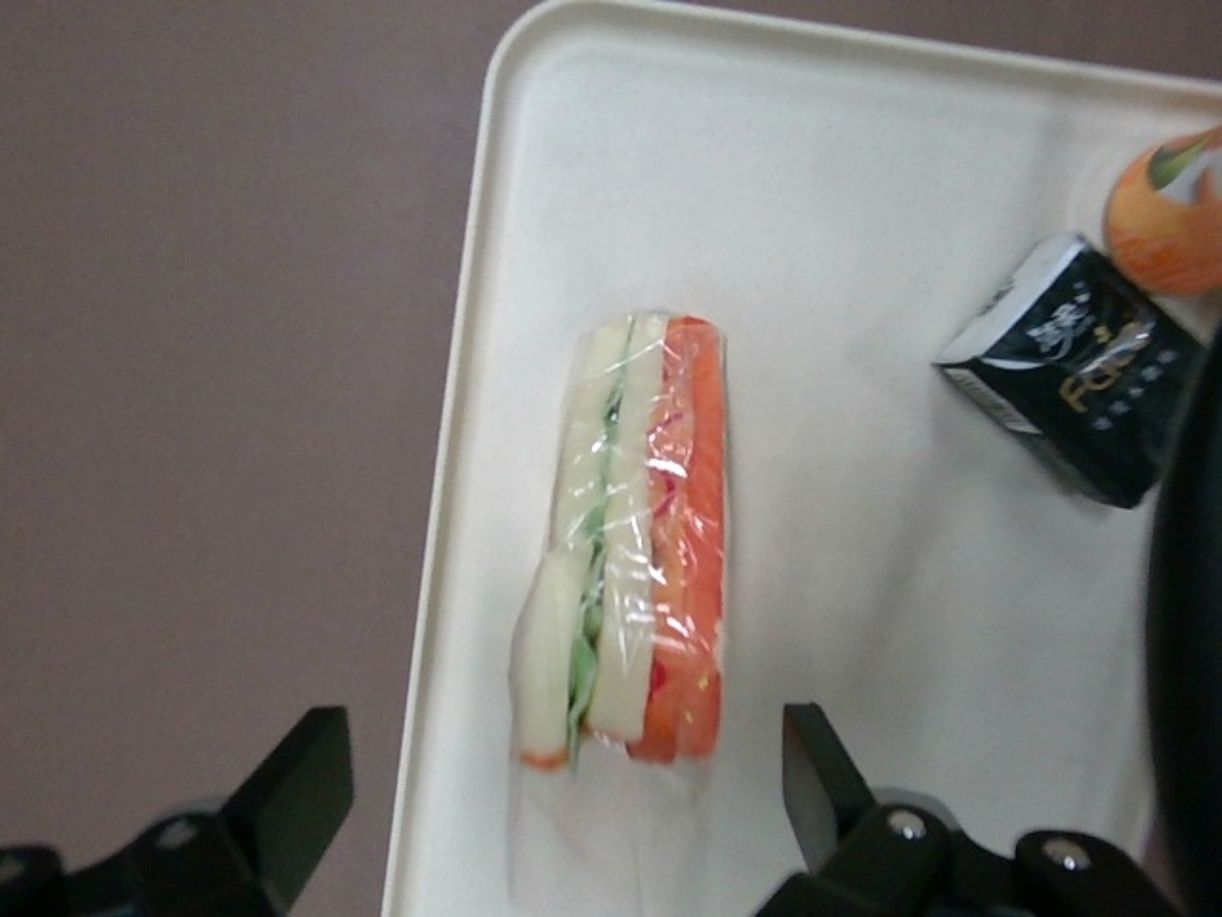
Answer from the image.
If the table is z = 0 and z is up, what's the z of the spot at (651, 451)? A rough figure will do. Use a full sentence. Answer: The spot at (651, 451) is 4 centimetres above the table.
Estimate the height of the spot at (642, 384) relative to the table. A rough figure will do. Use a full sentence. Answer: Relative to the table, the height of the spot at (642, 384) is 3 centimetres.
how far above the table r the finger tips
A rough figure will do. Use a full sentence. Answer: To bring its tips level with the table, the hand must descend 11 centimetres.
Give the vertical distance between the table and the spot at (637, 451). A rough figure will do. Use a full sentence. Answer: Measured up from the table, the spot at (637, 451) is at 4 centimetres.
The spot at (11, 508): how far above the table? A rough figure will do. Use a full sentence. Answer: Measured up from the table, the spot at (11, 508) is at 0 centimetres.
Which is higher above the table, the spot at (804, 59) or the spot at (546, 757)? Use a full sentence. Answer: The one that's higher is the spot at (546, 757).
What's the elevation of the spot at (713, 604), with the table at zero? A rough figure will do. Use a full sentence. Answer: The spot at (713, 604) is 6 centimetres above the table.
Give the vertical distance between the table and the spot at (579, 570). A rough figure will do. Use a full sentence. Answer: Measured up from the table, the spot at (579, 570) is at 6 centimetres.
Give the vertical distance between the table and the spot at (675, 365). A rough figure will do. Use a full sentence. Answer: Measured up from the table, the spot at (675, 365) is at 3 centimetres.
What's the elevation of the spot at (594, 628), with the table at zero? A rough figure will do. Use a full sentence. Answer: Measured up from the table, the spot at (594, 628) is at 6 centimetres.
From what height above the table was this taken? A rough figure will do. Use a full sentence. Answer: The camera is 26 centimetres above the table.
